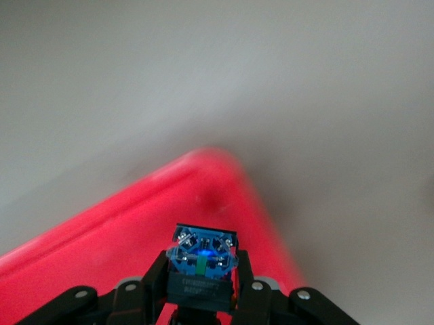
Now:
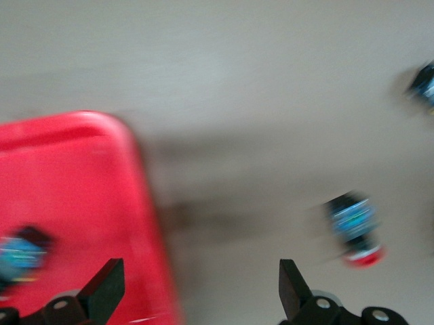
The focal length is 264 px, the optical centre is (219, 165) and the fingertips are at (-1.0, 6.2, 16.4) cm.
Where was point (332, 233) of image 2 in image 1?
out of view
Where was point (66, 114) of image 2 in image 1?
[174, 163]
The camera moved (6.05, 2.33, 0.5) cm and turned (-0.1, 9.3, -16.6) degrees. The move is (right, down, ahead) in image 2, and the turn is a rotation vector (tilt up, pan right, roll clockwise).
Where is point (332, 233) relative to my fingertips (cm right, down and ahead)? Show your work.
In image 1: out of view, so can't triangulate
Depth by eye ≈ 30.8 cm
Right of the camera ≈ 13.4 cm
Down from the camera ≈ 8.1 cm
Offset = (right, down, depth) − fingertips = (13.4, 8.1, 30.8) − (-1.0, 6.2, 16.4) = (14.4, 1.9, 14.4) cm
Between the fingers? no
